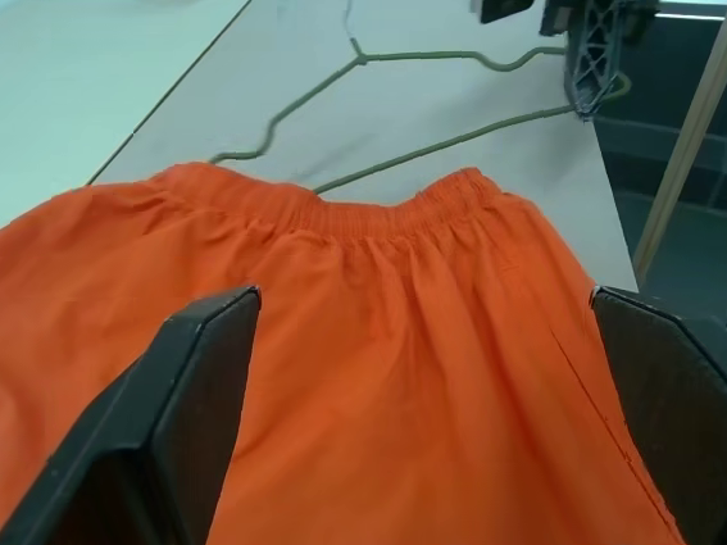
From the camera's viewpoint, is point <231, 531> closer in than point <601, 180>?
[A] Yes
[B] No
[A] Yes
From this vantage point, how far off is point <250, 491>?
[A] 20.3 centimeters
[B] 93.2 centimeters
[C] 43.5 centimeters
[A] 20.3 centimeters
Roughly how far is point <601, 180> from point <431, 103> in the actual scene?
[A] 10.1 centimeters
[B] 15.6 centimeters
[C] 6.6 centimeters
[D] 4.3 centimeters
[B] 15.6 centimeters
Who's closer to the camera, point <535, 126> or point <578, 267>?
[A] point <535, 126>
[B] point <578, 267>
[B] point <578, 267>
What's the z-distance of point <413, 241> from the camera?
[A] 28.3 centimeters
[B] 54.1 centimeters
[C] 103.8 centimeters
[A] 28.3 centimeters
For the log: distance between point <250, 491> and point <413, 241>?
[A] 15.1 centimeters
[B] 5.7 centimeters
[C] 9.3 centimeters
[A] 15.1 centimeters
At what distance from the camera does point <431, 103> appear?
[A] 41.1 centimeters
[B] 73.5 centimeters
[C] 235.1 centimeters
[D] 131.5 centimeters
[A] 41.1 centimeters
